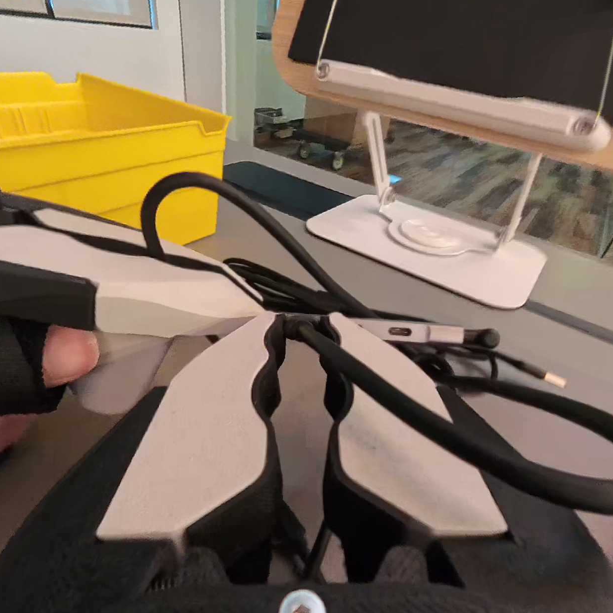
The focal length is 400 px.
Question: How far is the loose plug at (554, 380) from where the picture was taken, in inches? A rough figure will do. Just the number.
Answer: 10

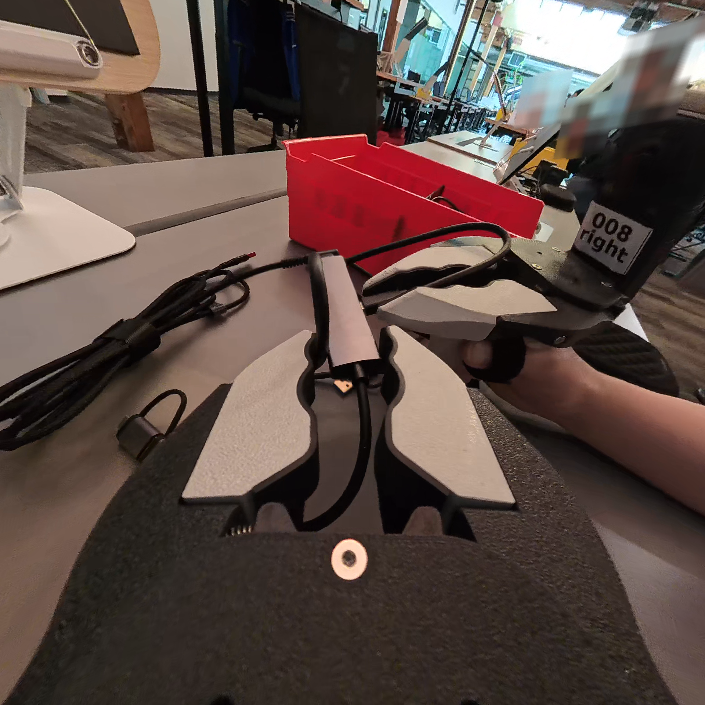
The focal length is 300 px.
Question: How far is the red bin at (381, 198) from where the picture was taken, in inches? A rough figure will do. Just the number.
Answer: 11

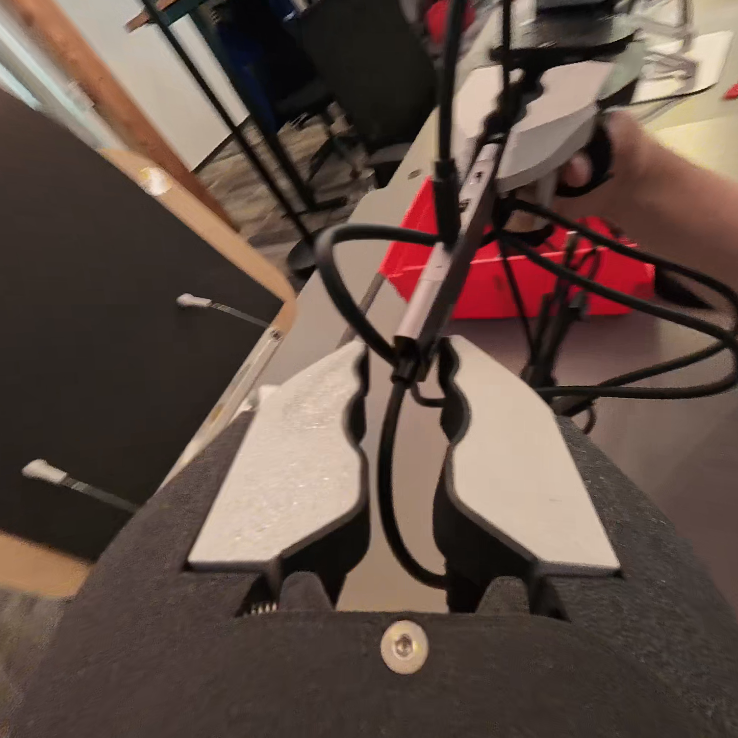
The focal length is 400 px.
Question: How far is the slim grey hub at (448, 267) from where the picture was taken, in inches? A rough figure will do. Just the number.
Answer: 5

